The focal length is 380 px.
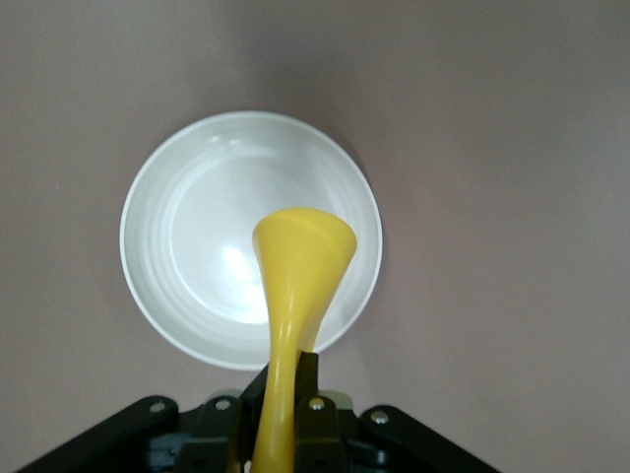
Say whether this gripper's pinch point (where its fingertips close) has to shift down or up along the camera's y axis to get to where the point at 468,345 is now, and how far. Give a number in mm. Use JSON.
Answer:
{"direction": "down", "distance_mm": 38}

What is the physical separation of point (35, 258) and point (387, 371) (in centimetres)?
31.0

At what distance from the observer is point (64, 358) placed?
1.038 ft

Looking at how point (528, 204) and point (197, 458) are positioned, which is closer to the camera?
point (197, 458)

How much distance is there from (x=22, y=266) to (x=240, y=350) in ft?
0.618

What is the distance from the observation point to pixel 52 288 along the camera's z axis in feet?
1.011

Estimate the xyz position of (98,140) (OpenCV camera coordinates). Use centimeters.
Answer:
(-17.1, -7.6, 29.6)

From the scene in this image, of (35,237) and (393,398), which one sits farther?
(393,398)

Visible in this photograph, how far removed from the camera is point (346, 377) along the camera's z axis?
34.0cm

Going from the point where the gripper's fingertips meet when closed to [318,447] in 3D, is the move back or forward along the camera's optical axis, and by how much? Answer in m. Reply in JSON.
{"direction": "back", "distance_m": 0.072}

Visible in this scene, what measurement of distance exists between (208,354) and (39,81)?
246 mm

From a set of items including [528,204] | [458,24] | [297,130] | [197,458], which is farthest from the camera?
[528,204]

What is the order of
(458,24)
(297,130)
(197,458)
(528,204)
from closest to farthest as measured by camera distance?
1. (197,458)
2. (297,130)
3. (458,24)
4. (528,204)

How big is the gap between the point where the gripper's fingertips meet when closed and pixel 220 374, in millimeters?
191

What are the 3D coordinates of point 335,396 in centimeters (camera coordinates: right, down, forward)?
(0.6, 5.3, 12.7)

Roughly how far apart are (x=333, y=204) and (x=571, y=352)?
26.8cm

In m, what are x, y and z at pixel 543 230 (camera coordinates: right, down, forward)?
(0.202, -0.007, 0.337)

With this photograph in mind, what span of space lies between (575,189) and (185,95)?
13.45 inches

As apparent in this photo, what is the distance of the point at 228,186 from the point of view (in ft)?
0.990

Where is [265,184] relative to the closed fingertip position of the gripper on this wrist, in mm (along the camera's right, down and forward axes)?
(-31, -102, 141)

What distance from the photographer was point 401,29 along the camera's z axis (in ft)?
0.997

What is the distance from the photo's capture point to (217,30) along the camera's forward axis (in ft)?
0.960

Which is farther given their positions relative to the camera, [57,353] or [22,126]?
[57,353]

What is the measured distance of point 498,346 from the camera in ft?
1.145

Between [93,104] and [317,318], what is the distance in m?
0.263

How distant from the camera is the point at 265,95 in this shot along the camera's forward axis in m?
0.302

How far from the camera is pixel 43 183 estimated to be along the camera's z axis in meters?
0.297
